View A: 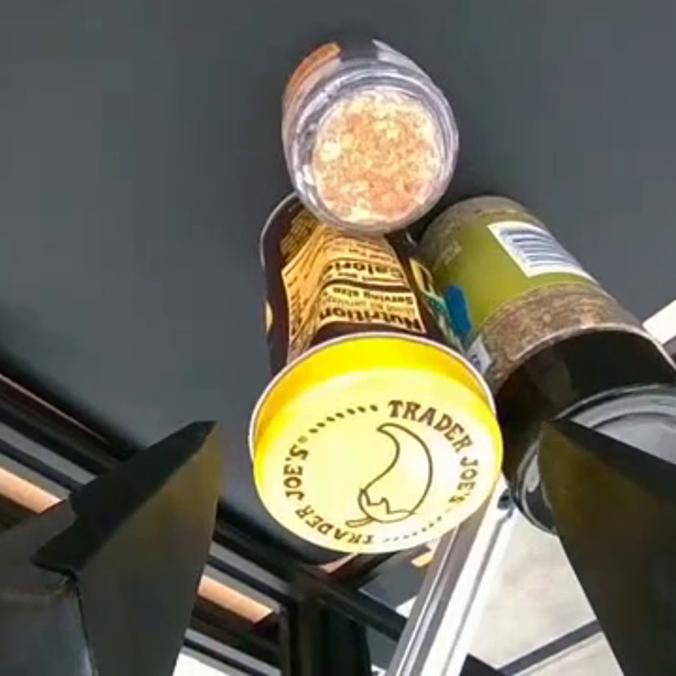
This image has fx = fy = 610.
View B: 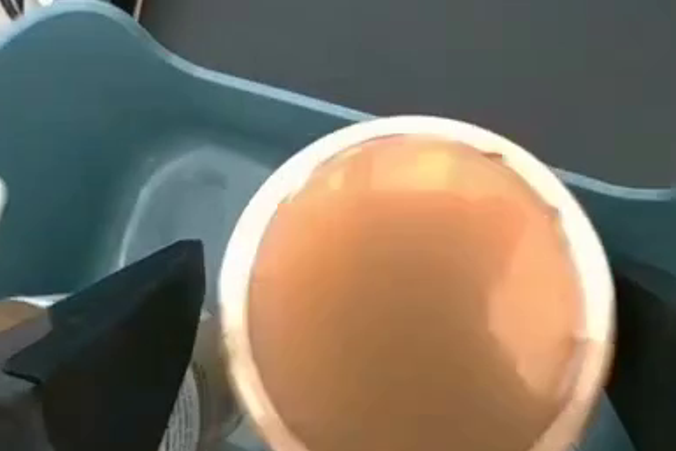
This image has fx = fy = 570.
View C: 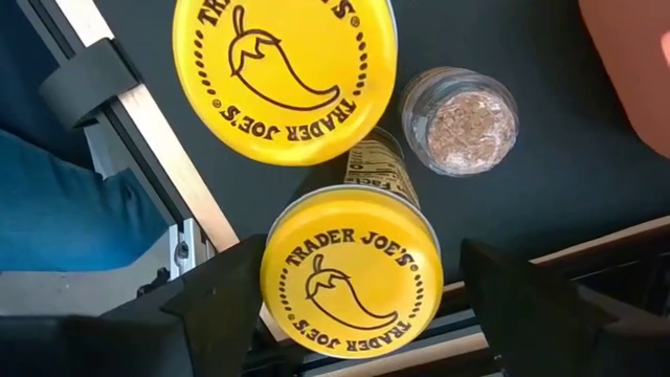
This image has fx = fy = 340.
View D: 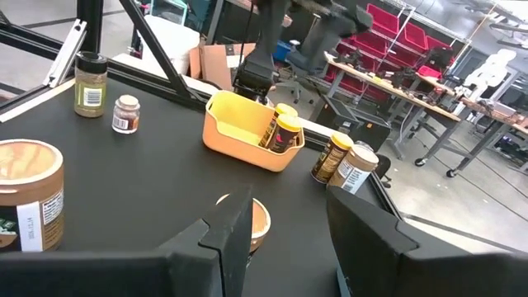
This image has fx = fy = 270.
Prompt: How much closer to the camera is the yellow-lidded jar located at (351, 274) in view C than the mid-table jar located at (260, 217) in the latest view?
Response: 186 millimeters

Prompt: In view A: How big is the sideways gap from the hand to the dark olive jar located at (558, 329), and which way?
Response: Right by 43 millimeters

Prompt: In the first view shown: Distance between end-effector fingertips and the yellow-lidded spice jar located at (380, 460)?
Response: 4 millimeters

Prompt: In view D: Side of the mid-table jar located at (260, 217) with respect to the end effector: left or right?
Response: Left

